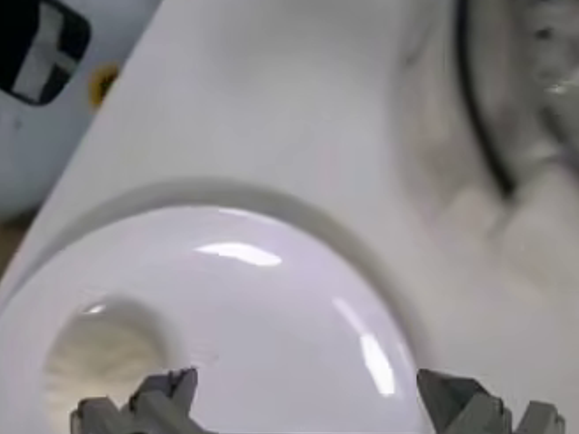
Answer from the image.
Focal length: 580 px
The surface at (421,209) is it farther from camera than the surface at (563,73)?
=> Yes
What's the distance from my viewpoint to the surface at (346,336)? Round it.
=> The surface at (346,336) is at a depth of 17 inches.
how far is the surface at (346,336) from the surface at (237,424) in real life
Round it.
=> The distance of the surface at (237,424) from the surface at (346,336) is about 4 inches.
